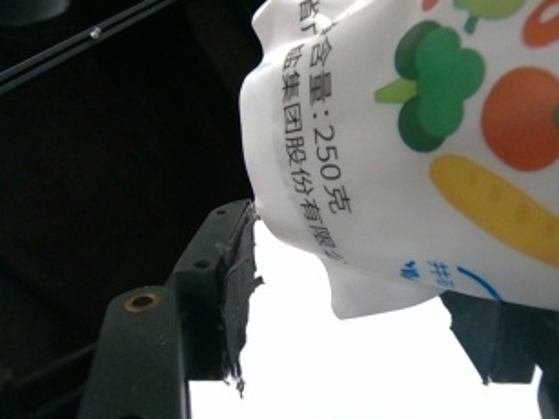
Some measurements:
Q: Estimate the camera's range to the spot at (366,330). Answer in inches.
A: approximately 9.4 in
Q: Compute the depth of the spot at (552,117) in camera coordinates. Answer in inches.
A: approximately 1.9 in
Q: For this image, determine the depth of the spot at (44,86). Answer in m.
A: approximately 0.870 m
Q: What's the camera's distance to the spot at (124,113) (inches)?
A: approximately 40.7 in
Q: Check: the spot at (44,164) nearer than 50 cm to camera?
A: no
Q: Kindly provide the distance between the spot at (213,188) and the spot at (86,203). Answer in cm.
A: approximately 36.5 cm
